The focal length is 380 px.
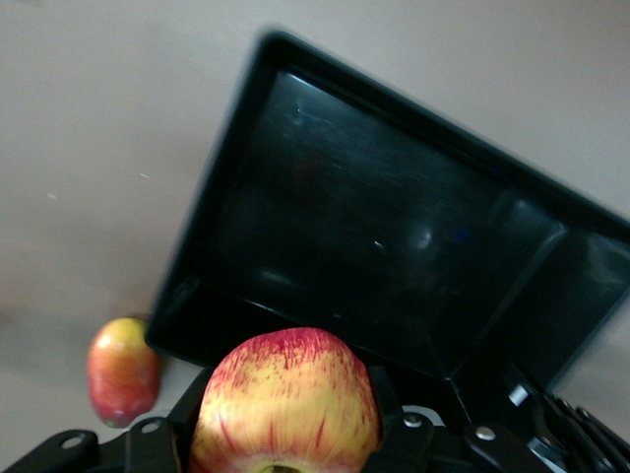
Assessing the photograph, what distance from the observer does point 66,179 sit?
0.346 meters

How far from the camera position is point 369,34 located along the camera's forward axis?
314 millimetres

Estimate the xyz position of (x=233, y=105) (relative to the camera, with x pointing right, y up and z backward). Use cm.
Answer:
(-5.0, 8.0, -22.7)

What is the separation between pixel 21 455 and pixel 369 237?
490 mm

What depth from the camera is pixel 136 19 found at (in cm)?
30.5

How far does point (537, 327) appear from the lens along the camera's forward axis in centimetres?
35.6

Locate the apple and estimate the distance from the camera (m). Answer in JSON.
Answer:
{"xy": [285, 399], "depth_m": 0.119}

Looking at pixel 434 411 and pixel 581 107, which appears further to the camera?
pixel 434 411

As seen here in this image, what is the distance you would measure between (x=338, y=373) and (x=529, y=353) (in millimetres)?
297

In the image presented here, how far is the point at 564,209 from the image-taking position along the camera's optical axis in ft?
1.090

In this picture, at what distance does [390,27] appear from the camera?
0.312m

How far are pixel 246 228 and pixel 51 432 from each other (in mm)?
350

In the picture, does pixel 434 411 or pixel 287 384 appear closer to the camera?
pixel 287 384

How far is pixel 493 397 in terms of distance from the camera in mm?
366

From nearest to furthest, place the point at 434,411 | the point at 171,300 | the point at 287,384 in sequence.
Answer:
the point at 287,384 → the point at 171,300 → the point at 434,411

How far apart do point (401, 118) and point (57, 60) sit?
11.40 inches

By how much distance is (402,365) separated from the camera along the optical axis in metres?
0.421

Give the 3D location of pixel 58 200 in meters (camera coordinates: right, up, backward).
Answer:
(-0.242, 0.037, -0.352)
